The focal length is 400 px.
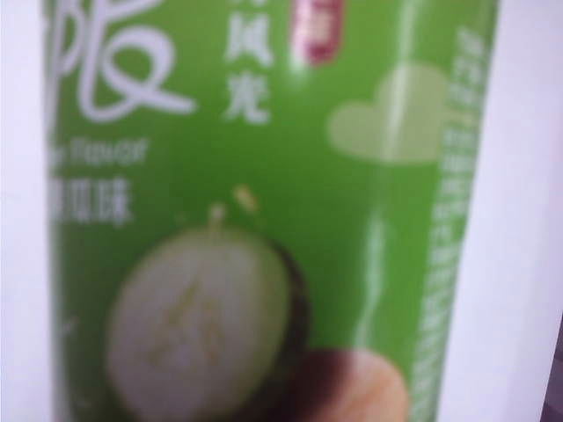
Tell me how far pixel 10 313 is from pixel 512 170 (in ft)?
0.843

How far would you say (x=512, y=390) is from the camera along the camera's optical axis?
221 mm

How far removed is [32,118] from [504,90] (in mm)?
234

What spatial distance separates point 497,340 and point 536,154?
0.342 ft

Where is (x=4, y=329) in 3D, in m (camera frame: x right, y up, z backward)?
(-0.126, -0.052, -0.177)

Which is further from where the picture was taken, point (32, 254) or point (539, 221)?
point (539, 221)

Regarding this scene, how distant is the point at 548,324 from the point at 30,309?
0.265 meters

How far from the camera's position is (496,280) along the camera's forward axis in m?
0.218

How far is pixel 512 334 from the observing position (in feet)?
0.723

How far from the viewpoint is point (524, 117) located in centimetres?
21.8

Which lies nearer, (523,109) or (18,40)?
(18,40)

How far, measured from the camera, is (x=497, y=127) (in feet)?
0.708

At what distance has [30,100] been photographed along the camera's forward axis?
0.587 feet

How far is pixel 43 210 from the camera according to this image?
0.589ft

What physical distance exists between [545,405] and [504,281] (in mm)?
77

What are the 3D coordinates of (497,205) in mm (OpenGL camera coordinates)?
(112, 4, -217)

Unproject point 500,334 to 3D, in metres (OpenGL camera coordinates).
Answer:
(0.115, -0.067, -0.219)

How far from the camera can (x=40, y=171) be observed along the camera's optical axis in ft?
0.589

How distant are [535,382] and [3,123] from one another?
0.987ft

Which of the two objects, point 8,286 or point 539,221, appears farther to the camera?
point 539,221

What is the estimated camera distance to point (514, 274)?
0.219 m
